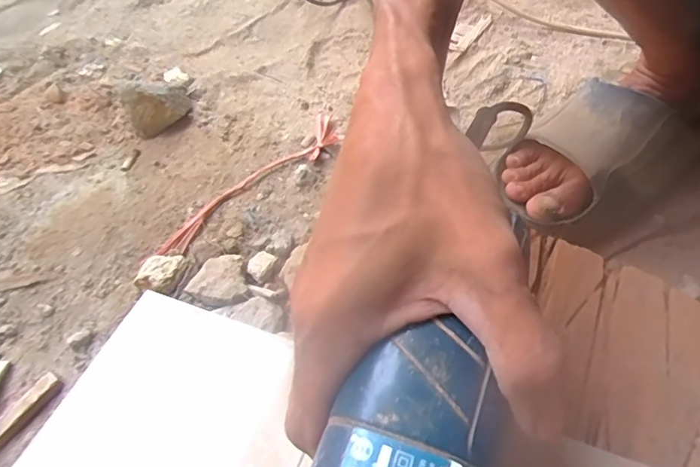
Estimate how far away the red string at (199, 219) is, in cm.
49.8
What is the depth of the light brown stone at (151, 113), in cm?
56.8
